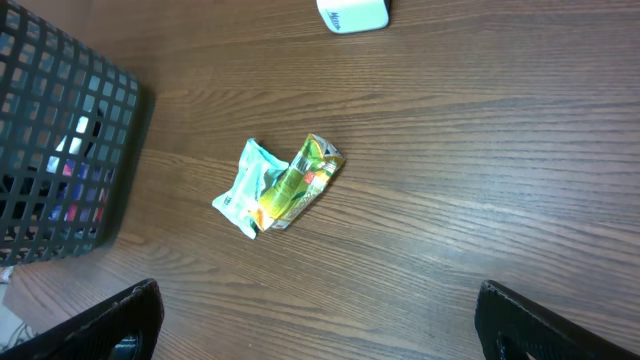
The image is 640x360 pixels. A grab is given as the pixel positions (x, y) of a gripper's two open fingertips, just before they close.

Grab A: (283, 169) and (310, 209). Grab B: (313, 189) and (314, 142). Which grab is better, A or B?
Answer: A

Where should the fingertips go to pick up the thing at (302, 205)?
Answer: [[274, 179], [305, 216]]

